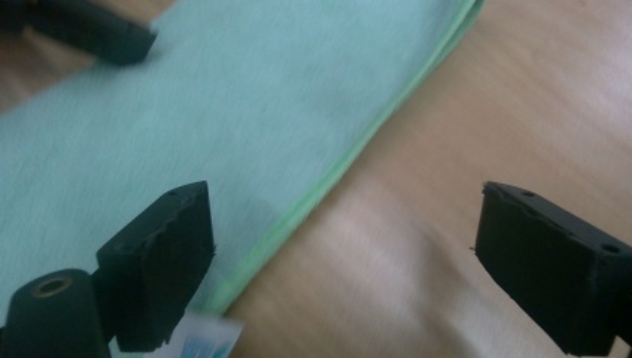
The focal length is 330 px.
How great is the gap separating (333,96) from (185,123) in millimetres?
63

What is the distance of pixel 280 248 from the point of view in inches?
4.62

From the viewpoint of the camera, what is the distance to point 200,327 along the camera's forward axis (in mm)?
92

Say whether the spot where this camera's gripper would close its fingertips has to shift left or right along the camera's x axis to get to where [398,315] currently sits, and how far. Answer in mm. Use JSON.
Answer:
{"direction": "right", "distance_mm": 19}

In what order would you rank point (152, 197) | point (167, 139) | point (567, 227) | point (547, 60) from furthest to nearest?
point (547, 60)
point (167, 139)
point (152, 197)
point (567, 227)

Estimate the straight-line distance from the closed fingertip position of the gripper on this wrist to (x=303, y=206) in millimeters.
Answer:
15

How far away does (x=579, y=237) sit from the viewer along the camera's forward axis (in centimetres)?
6.4

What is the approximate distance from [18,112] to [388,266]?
16.3 centimetres

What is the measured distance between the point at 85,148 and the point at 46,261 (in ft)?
0.150

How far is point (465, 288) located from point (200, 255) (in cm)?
8.8

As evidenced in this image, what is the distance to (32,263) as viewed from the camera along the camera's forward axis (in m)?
0.096

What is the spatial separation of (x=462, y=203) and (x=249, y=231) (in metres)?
0.081

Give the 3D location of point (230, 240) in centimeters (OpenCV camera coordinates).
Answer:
(-2.9, 2.1, 10.9)

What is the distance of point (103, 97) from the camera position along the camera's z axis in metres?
0.138

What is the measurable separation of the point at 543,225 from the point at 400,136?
73 mm

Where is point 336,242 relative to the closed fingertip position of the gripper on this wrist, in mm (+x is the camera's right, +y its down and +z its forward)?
(-1, 17, 6)

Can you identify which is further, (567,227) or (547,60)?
(547,60)

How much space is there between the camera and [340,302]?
4.32 inches

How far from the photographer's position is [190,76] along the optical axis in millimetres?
144

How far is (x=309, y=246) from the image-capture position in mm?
117

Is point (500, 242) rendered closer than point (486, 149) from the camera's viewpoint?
Yes

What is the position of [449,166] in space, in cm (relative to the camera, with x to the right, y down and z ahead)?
(5.4, -0.5, 13.0)

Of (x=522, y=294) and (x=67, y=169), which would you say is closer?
(x=522, y=294)

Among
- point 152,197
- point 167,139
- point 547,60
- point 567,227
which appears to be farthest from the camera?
point 547,60

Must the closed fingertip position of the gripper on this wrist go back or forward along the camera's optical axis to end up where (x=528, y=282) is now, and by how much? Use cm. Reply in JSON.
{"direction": "back", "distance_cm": 3.7}

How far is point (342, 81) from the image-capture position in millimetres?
142

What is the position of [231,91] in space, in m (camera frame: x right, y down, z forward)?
(-0.036, -0.038, 0.141)
